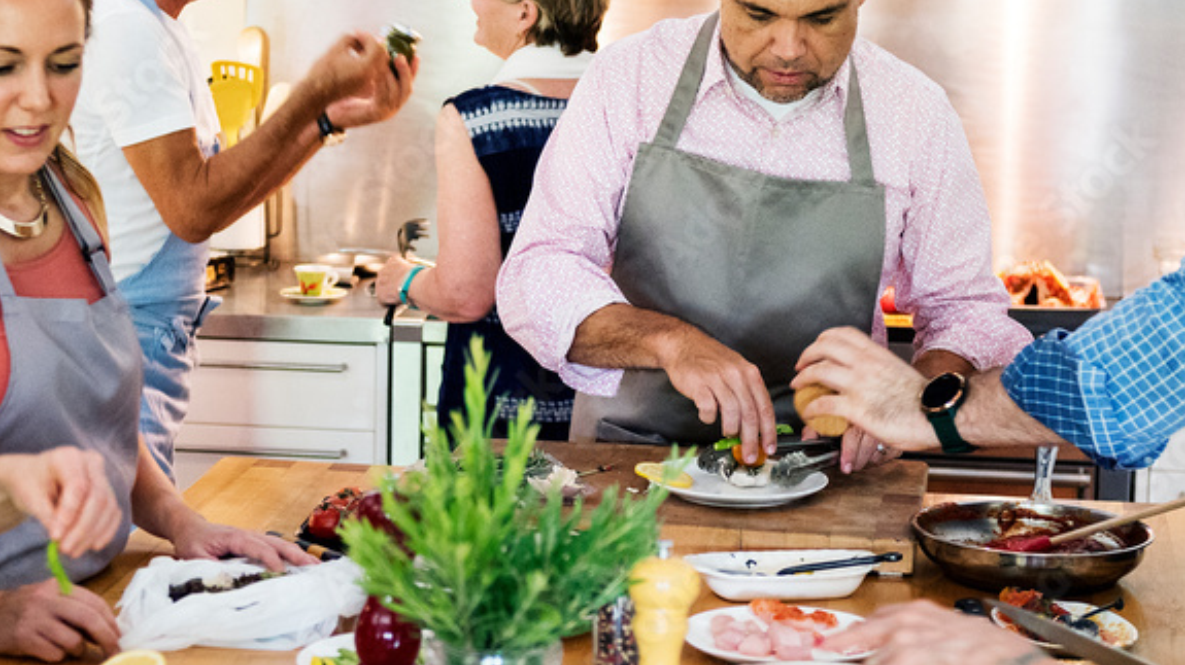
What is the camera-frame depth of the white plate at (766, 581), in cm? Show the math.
Edges: (696, 569), (897, 562)
Real size across the line of sight: about 23.6 cm
Size in pixels = sqrt((897 - 696)^2 + (569 - 562)^2) = 201 px
Focal length: about 1890 px
Distance from the camera = focal length * real size / size in pixels = 1890 * 23.6 / 201 = 221.9 cm
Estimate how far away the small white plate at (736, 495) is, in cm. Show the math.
Edges: (672, 490), (816, 493)
Real size across the line of sight: about 18.8 cm
Size in pixels = sqrt((816 - 672)^2 + (493 - 490)^2) = 144 px
Distance from the camera = focal length * real size / size in pixels = 1890 * 18.8 / 144 = 246.8 cm
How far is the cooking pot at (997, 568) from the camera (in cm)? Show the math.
Edges: (911, 526), (1151, 543)
Real size across the line of sight: about 28.6 cm
Size in pixels = sqrt((1151 - 911)^2 + (543 - 526)^2) = 241 px
Distance from the camera = focal length * real size / size in pixels = 1890 * 28.6 / 241 = 224.3 cm
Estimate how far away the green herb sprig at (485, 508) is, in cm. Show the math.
Edges: (390, 480), (586, 630)
Real size across the line of sight: about 19.8 cm
Size in pixels = sqrt((586 - 390)^2 + (630 - 480)^2) = 247 px
Distance from the camera = focal length * real size / size in pixels = 1890 * 19.8 / 247 = 151.5 cm
